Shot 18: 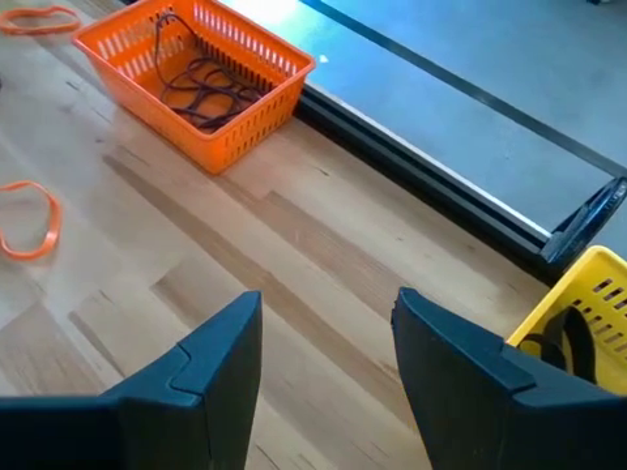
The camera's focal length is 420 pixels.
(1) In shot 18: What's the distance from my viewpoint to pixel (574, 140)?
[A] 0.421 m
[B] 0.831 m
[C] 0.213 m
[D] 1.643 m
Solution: [D] 1.643 m
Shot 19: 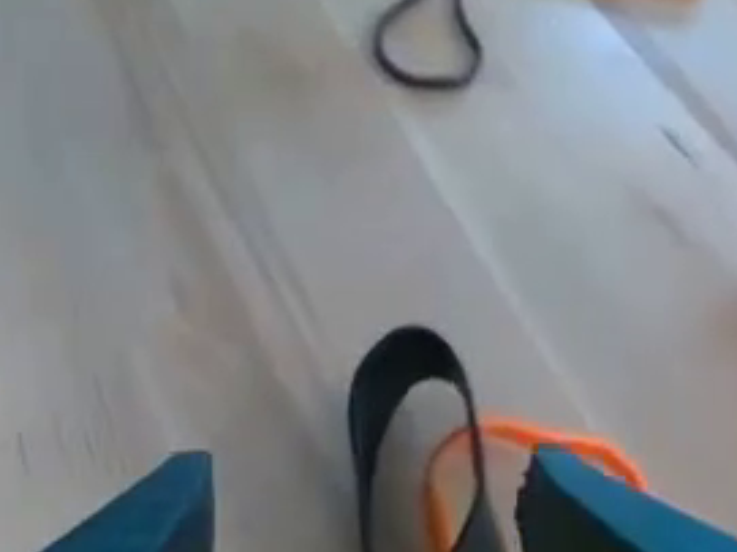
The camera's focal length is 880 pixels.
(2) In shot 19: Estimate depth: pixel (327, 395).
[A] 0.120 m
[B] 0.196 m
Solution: [B] 0.196 m
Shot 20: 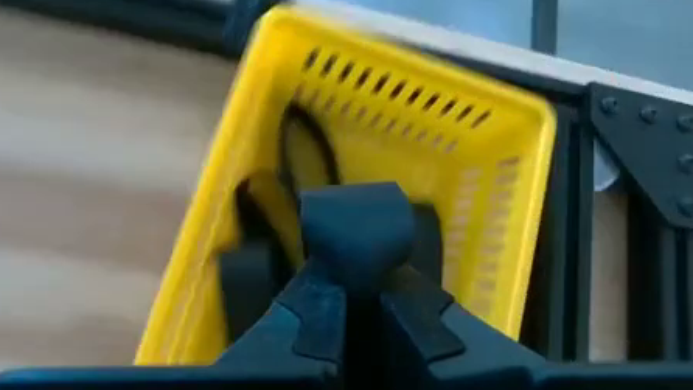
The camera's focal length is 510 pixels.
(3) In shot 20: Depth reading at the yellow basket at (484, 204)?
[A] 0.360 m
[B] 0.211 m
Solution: [B] 0.211 m
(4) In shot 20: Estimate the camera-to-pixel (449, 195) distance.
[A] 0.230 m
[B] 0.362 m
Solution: [A] 0.230 m
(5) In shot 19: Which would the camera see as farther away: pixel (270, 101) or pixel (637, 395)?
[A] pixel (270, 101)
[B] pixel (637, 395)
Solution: [A] pixel (270, 101)
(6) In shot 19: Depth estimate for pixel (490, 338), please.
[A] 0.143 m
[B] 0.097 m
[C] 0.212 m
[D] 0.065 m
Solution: [C] 0.212 m
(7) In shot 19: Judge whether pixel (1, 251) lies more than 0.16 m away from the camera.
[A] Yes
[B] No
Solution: [A] Yes
